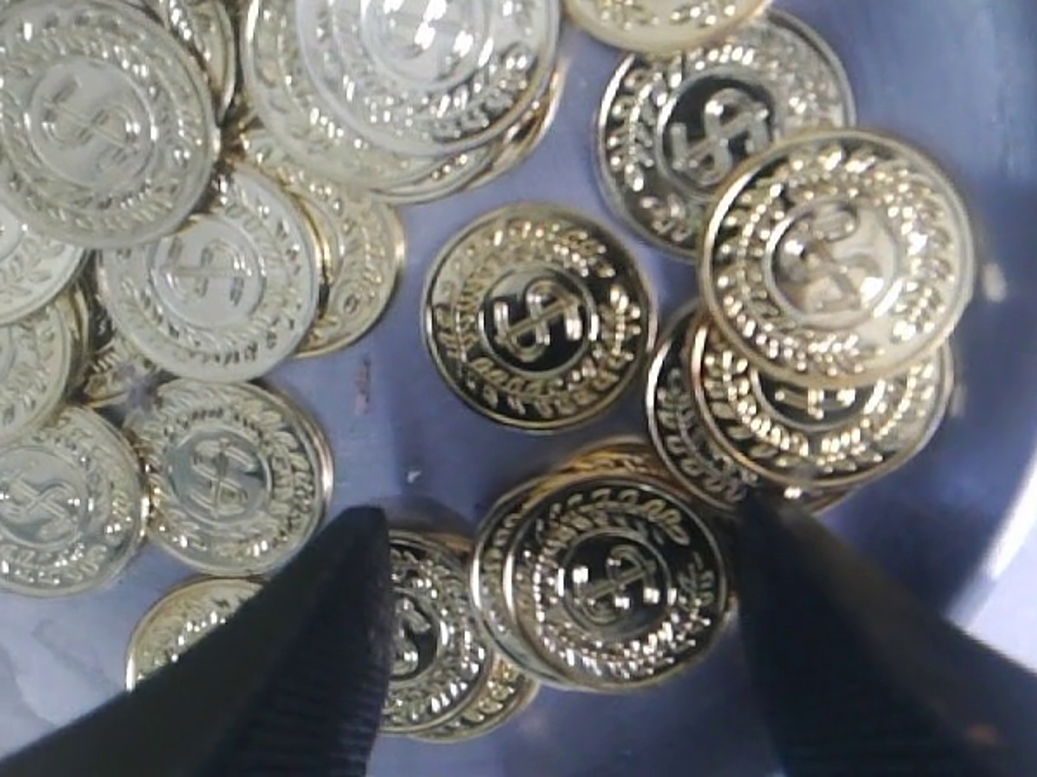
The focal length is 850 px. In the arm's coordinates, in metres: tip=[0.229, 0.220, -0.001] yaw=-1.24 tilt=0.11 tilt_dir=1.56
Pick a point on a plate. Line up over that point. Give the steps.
Plate: at (973, 47)
Spot straight below the gripper: (567, 539)
Gap right in the picture ~ 0.048 m
Gap up in the picture ~ 0.070 m
Picture right, in the arm's axes = (cos(yaw), sin(yaw)) = (cos(-1.24), sin(-1.24)) = (0.325, -0.946)
Picture up, in the arm's axes = (-sin(yaw), cos(yaw)) = (0.946, 0.325)
Move = gap right * picture right + gap up * picture up = 0.048 * (0.325, -0.946) + 0.070 * (0.946, 0.325) = (0.082, -0.023) m
Target = tip + move = (0.229, 0.220) + (0.082, -0.023) = (0.311, 0.197) m
Distance to move = sqrt(0.082**2 + (-0.023)**2) = 0.085 m
Lined up before the move (within 0.02 m)? 0.085 >= 0.02, so no
